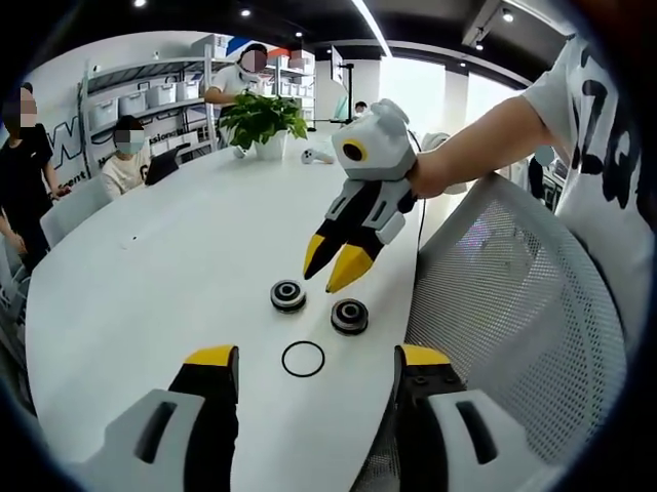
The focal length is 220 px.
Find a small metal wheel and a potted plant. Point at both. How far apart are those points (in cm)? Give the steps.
Small metal wheel: at (350, 315), depth ≈ 23.0 cm
Potted plant: at (261, 120), depth ≈ 69.4 cm
Offset across the image ≈ 62.3 cm
Depth offset = 69.4 - 23.0 = 46.4 cm
Distance = sqrt(offset across the image^2 + depth offset^2) = sqrt(62.3^2 + 46.4^2) = 77.7 cm
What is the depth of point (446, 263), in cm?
29.1
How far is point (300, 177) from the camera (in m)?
0.639
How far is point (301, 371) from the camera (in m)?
0.193
